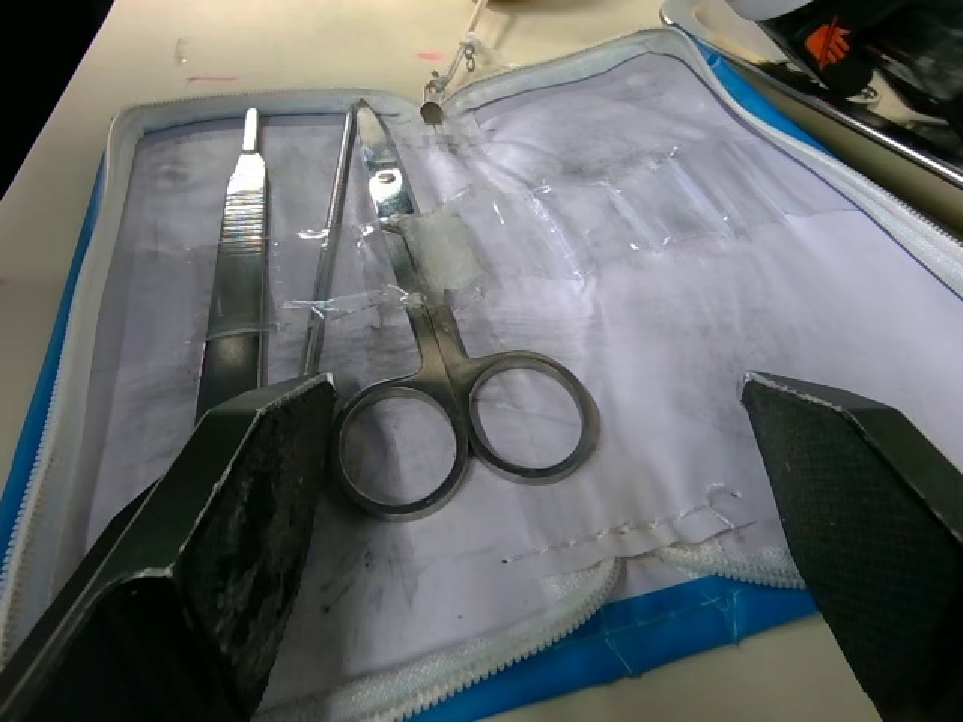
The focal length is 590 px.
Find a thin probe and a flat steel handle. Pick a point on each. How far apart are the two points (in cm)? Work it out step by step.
Thin probe: pixel (331, 241), depth ~ 12.5 cm
Flat steel handle: pixel (235, 269), depth ~ 11.8 cm
Gap across the image ~ 1.9 cm
Depth gap = 12.5 - 11.8 = 0.7 cm
Straight-line distance = sqrt(gap across the image**2 + depth gap**2) = sqrt(1.9**2 + 0.7**2) = 2.0 cm
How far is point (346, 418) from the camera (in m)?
0.097
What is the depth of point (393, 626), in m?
0.079
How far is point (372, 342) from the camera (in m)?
0.109
